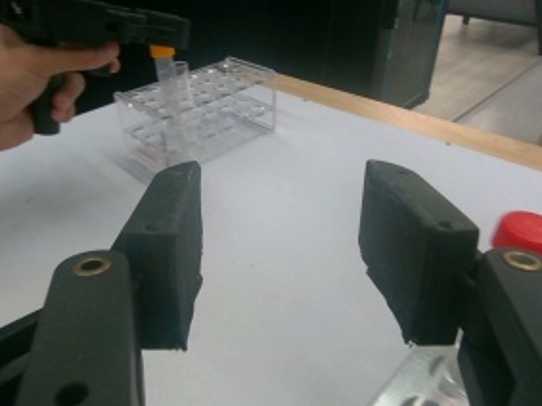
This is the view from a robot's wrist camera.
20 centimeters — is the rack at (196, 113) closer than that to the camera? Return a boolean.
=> false
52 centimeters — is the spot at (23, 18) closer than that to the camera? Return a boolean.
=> true
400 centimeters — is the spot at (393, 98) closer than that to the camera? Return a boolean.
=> true
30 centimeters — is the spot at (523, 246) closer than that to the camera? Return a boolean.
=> true
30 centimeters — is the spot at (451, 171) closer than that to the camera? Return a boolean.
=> false
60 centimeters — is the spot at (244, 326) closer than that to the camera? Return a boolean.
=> true
